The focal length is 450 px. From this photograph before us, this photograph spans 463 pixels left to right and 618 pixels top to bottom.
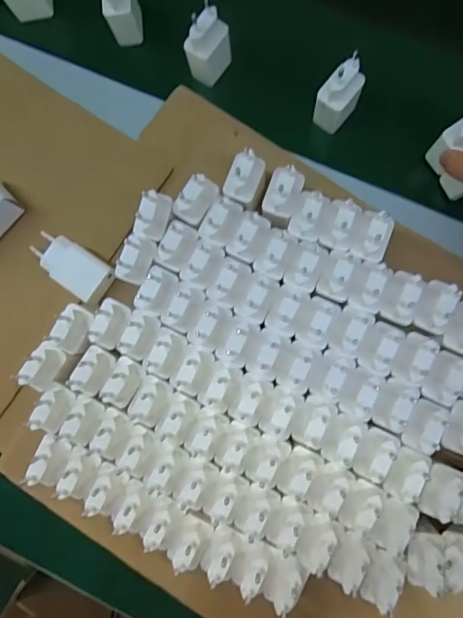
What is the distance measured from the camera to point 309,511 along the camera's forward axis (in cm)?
35.5

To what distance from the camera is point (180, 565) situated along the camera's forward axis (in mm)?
340

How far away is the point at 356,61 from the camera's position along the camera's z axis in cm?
37.3

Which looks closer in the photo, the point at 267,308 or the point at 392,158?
the point at 267,308

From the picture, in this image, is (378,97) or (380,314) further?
(378,97)

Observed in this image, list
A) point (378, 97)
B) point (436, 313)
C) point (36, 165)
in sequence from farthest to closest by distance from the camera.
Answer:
point (36, 165)
point (378, 97)
point (436, 313)

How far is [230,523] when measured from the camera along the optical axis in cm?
35.8

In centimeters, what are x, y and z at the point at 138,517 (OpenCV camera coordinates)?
(-7.6, 17.1, 36.5)

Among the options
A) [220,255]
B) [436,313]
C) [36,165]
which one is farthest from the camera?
[36,165]

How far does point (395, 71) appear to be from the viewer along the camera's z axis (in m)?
0.448

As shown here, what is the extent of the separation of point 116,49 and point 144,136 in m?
0.118

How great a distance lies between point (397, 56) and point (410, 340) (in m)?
0.292

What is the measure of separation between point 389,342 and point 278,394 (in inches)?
3.80

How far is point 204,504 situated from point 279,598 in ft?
0.286

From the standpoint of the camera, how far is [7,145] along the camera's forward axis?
0.572m

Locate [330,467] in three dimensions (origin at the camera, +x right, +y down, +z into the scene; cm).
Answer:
(7.9, 12.7, 35.6)

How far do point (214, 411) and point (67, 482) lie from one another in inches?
5.01

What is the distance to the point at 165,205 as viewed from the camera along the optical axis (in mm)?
382

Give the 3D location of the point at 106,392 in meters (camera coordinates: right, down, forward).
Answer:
(-0.099, 0.066, 0.352)

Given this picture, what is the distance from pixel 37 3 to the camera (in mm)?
446

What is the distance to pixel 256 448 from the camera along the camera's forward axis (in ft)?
1.193

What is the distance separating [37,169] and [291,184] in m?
0.412

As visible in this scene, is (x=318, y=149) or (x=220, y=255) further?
(x=318, y=149)
